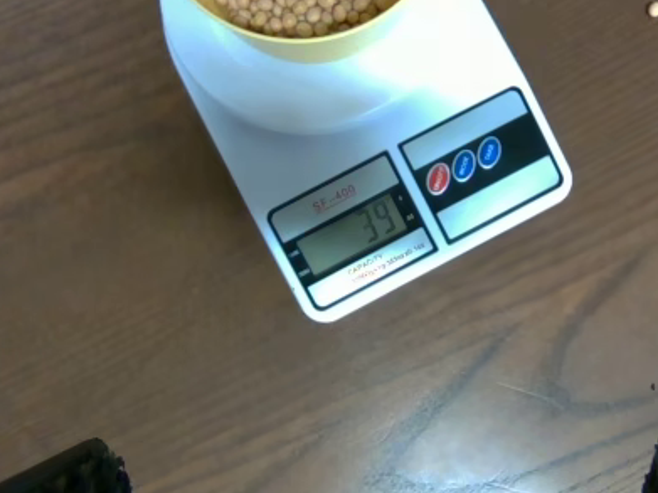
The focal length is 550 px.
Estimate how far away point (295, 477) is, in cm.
28.0
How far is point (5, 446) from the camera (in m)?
0.28
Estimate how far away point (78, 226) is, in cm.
28.7
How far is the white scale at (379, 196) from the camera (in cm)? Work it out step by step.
Physical span ≈ 15.0 cm
Edges: (227, 164), (495, 25)
Span in pixels = √((495 - 227)² + (164 - 25)²) = 302 px
Distance = focal length × physical span / span in pixels = 550 × 15.0 / 302 = 27.3 cm
